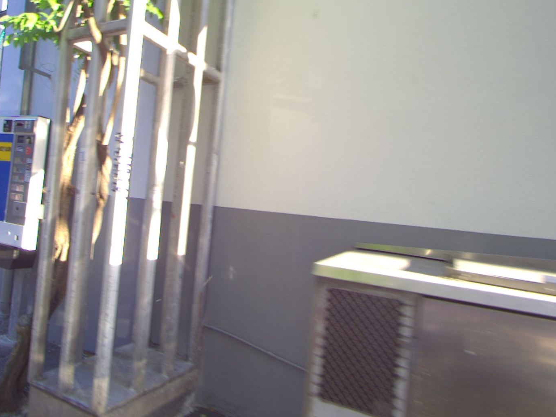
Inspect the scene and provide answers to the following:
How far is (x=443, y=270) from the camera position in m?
2.17

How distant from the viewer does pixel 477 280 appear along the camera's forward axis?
7.04ft

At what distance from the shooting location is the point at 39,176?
303 cm

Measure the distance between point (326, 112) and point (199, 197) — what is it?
108cm

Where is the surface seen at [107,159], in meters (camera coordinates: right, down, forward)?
(-1.09, -0.30, 2.45)

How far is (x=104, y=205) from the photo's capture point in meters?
2.57

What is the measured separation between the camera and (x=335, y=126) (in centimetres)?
254

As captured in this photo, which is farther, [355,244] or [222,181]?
[222,181]

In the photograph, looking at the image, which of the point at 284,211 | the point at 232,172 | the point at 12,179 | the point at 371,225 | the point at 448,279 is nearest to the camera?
the point at 448,279

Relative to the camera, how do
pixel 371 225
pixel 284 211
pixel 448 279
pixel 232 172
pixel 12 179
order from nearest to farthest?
pixel 448 279 → pixel 371 225 → pixel 284 211 → pixel 232 172 → pixel 12 179

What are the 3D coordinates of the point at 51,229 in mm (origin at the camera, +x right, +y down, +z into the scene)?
(-1892, 168, 3170)

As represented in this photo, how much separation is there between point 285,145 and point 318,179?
1.05ft

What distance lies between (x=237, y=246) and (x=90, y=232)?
146 cm

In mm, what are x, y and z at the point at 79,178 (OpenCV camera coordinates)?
(-1089, -159, 2097)

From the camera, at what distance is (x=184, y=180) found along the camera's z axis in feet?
9.56

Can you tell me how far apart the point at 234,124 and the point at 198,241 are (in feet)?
2.80

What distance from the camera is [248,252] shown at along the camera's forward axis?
8.84 ft

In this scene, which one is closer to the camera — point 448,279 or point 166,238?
point 448,279

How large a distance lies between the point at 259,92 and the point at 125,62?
104 centimetres

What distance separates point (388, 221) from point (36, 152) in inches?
105

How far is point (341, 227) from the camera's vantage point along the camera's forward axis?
2482mm

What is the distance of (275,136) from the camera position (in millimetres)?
2699

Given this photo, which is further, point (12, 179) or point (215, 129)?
point (12, 179)
